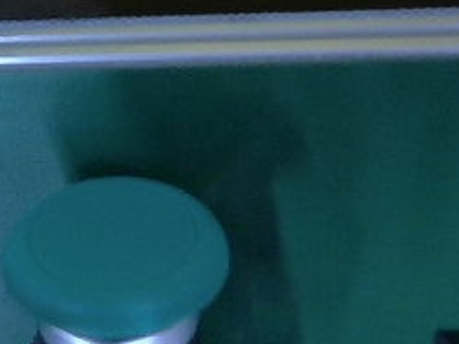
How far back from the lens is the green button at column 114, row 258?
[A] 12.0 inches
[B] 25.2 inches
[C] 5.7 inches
C

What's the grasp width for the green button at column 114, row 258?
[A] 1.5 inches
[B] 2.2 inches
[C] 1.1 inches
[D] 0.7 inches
A

